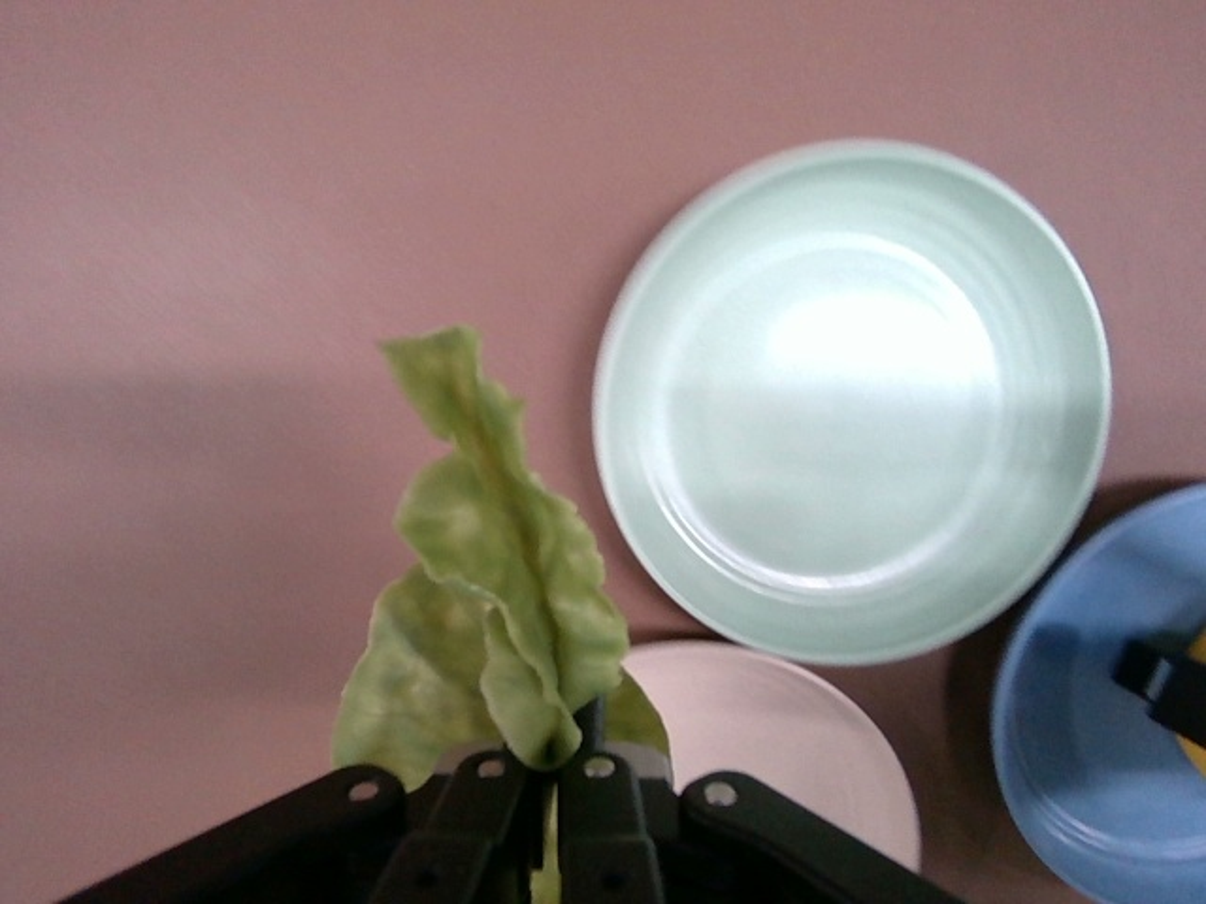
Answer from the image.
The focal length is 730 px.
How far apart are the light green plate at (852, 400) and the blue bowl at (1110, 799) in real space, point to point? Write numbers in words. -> Nine inches.
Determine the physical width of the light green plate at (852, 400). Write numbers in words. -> Eight inches.
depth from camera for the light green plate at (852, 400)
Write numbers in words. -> Twelve inches.
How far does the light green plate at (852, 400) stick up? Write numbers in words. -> One inch.
